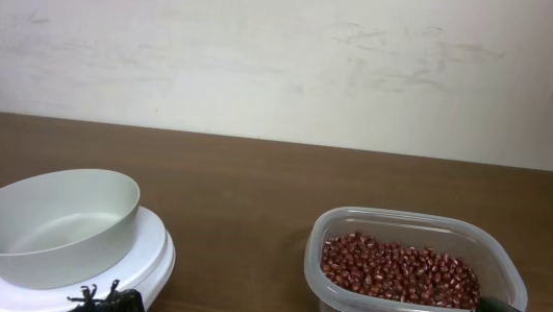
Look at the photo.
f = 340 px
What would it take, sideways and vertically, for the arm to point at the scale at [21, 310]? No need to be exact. 21 cm left, then 11 cm down
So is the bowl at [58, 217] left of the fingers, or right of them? Left
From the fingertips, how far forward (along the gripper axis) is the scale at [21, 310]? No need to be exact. 11 cm
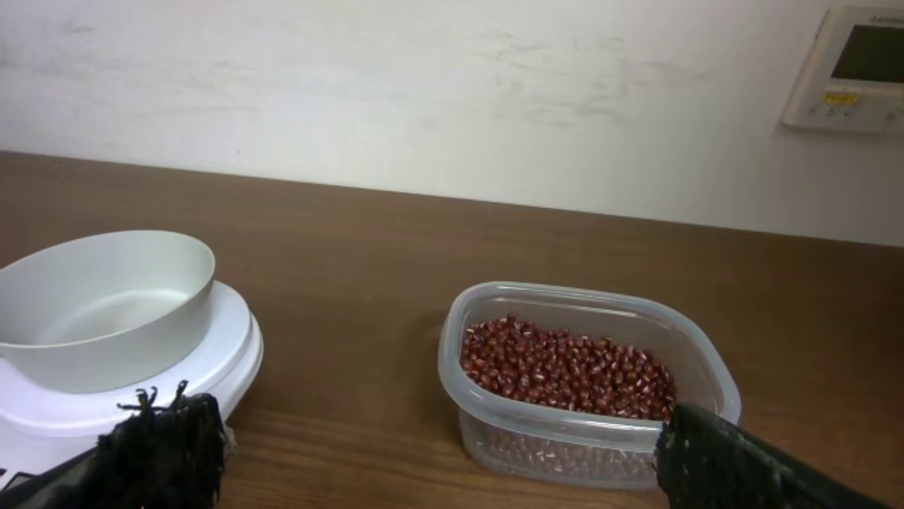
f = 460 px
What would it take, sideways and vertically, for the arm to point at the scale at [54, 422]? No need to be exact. 21 cm left, then 11 cm down
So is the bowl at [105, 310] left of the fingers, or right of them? Left
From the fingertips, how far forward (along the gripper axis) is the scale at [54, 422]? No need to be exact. 11 cm
